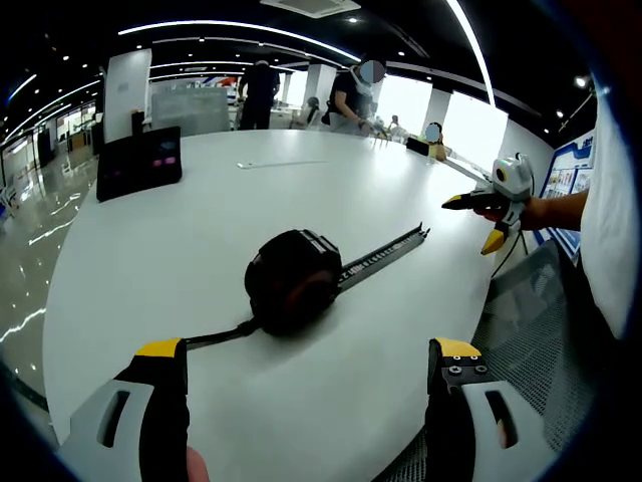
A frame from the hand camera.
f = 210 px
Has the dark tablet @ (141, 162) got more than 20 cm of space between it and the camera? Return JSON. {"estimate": true}
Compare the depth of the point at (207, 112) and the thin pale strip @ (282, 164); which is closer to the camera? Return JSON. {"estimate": "thin pale strip @ (282, 164)"}
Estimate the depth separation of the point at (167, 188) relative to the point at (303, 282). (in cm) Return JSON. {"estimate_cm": 21.2}
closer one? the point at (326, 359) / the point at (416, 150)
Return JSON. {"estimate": "point at (326, 359)"}
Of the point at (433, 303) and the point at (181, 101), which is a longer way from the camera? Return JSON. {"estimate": "point at (181, 101)"}
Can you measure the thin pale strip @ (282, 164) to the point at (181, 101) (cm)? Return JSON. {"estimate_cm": 80.9}
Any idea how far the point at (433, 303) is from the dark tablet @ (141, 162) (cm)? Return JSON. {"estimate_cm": 61.3}
